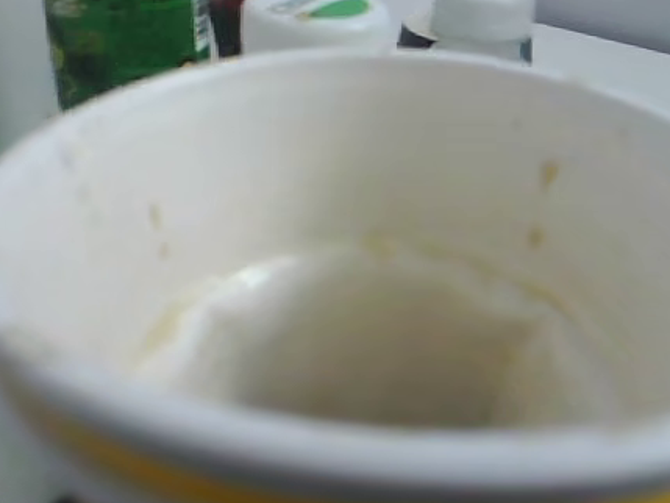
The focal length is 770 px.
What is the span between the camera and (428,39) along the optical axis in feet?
1.004

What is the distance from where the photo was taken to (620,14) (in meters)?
0.726

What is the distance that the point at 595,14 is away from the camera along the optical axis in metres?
0.744

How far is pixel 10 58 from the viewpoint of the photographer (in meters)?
0.383

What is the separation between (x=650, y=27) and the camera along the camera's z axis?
710mm

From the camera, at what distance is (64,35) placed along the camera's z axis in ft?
0.937

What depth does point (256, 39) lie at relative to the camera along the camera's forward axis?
0.160m

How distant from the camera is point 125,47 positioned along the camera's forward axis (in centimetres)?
28.4

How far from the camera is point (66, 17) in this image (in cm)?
28.2
